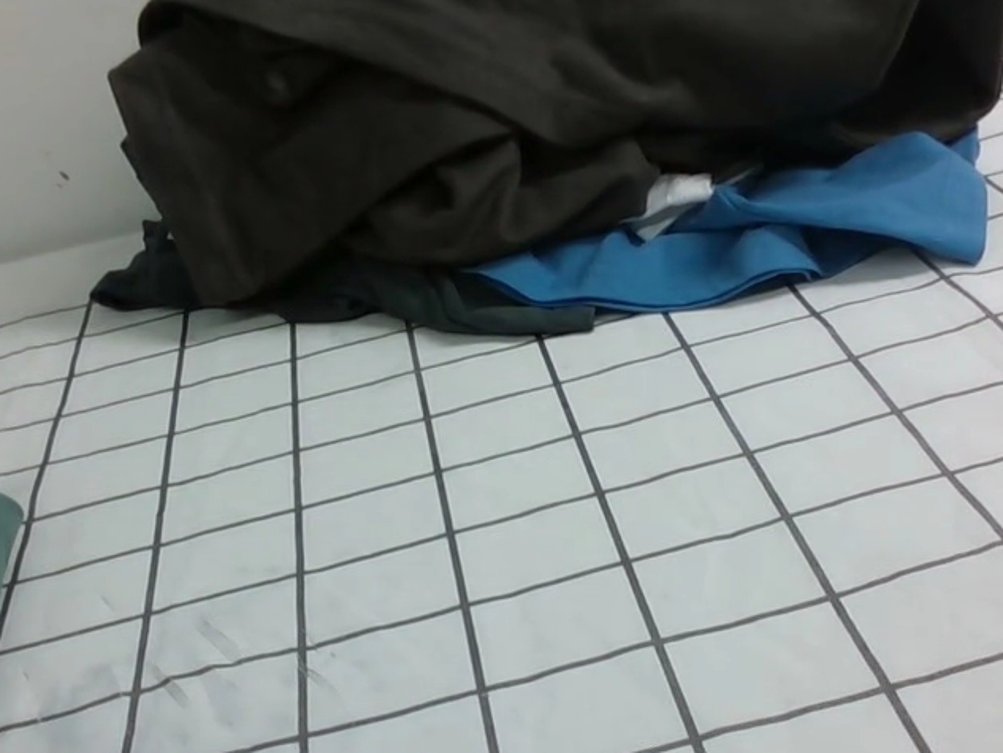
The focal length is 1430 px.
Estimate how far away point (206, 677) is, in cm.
40.2
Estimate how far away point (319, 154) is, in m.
0.580
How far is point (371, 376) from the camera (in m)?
0.545
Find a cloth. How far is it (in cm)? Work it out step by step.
Position in the image: (788, 224)
Opposite edges: (476, 273), (986, 191)
Size in pixels = sqrt((986 - 476)^2 + (273 - 191)^2) = 517 px
Actual size ≈ 19.6 cm
Depth = focal length * actual size / size in pixels = 1430 * 19.6 / 517 = 54.2 cm
